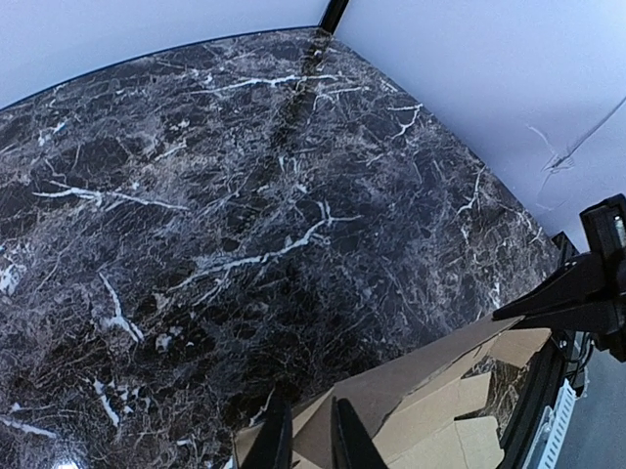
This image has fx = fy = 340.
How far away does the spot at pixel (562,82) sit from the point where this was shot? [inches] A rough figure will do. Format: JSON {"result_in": 18}
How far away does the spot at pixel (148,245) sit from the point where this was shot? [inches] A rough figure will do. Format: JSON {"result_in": 11}
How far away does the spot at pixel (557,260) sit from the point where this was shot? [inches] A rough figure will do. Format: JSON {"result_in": 20}
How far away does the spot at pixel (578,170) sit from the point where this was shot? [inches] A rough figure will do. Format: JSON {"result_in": 20}
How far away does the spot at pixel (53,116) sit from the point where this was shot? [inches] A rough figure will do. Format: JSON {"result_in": 12}
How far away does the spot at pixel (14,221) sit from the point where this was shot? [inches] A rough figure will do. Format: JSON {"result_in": 9}
